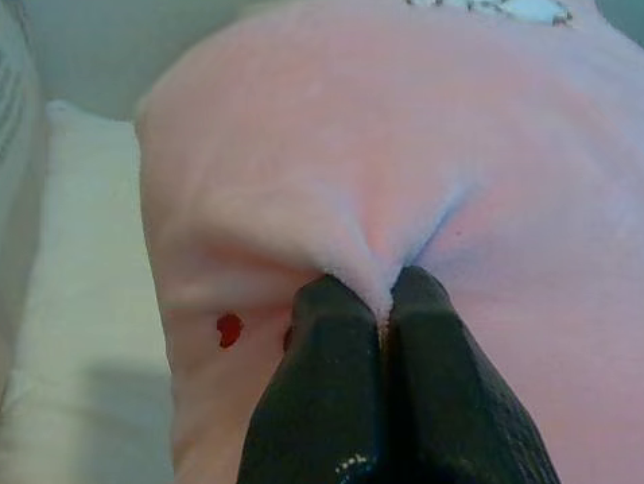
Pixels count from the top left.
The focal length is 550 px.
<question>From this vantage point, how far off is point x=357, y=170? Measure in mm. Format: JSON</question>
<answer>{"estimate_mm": 116}</answer>
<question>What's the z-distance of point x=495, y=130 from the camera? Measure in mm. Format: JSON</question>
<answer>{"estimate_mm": 134}</answer>
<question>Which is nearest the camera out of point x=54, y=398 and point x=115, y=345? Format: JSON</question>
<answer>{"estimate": "point x=54, y=398"}</answer>
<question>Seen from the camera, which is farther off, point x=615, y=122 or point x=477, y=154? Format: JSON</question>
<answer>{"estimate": "point x=615, y=122"}</answer>
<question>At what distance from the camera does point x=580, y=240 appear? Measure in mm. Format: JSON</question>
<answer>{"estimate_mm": 123}</answer>
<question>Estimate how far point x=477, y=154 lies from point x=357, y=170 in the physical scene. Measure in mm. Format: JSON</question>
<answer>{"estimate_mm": 30}</answer>
